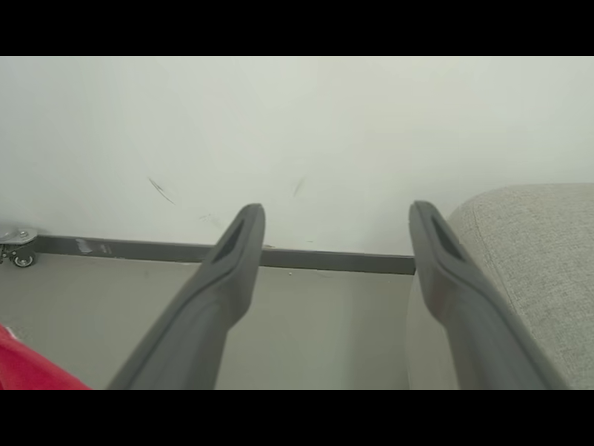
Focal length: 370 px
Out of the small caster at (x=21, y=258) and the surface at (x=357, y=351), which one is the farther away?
The small caster at (x=21, y=258).
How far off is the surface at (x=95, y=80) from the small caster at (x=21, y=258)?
~455 millimeters.
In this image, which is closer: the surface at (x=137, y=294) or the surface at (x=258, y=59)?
The surface at (x=258, y=59).
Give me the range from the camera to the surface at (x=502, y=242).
~300 millimeters.
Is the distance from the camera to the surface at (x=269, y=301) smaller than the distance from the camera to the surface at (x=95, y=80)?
Nope.
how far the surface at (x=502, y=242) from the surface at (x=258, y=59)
~434 millimeters.
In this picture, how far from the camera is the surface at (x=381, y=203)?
~674 millimeters.
